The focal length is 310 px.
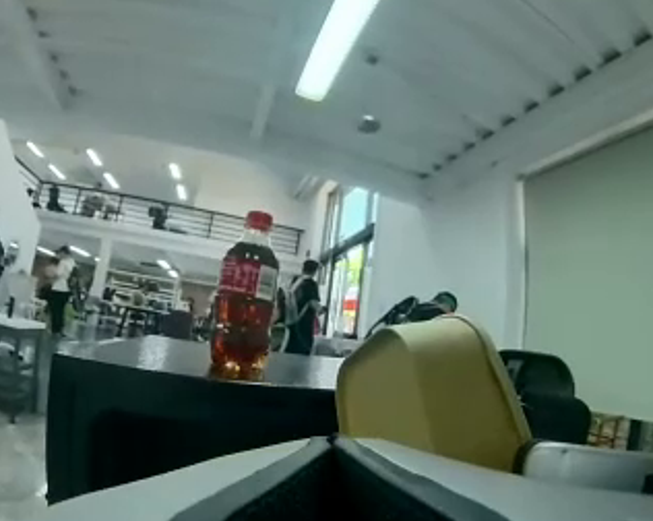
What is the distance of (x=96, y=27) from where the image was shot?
5.322 ft

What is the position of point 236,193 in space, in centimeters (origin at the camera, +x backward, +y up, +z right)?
(-447.5, 100.5, -132.1)

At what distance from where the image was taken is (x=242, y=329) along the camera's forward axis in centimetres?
27.9

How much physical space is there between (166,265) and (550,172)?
189.27 inches

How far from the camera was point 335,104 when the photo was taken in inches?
96.34

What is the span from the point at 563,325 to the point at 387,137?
7.077ft

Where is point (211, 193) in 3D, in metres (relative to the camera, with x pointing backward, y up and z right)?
(-4.372, 0.999, -1.669)

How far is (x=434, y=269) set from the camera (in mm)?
3059

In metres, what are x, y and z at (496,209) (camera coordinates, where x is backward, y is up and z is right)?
(-2.477, 0.444, 1.450)

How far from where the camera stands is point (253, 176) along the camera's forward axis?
452.8cm

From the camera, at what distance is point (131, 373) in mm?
189

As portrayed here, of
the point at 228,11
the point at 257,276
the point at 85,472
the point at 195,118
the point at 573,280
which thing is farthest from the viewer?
the point at 195,118

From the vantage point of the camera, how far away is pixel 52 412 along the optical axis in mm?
163

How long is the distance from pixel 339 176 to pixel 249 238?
291.3 centimetres

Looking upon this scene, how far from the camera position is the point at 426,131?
2625mm

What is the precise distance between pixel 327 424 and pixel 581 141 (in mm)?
2598

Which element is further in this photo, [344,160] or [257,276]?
[344,160]

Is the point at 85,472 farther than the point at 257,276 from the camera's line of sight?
No

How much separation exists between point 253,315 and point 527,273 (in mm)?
2626

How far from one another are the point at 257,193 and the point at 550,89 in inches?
149.84

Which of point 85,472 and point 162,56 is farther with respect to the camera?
point 162,56

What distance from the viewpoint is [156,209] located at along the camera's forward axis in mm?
4077

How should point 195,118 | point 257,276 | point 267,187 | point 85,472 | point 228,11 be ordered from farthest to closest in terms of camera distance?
point 267,187 > point 195,118 > point 228,11 > point 257,276 > point 85,472
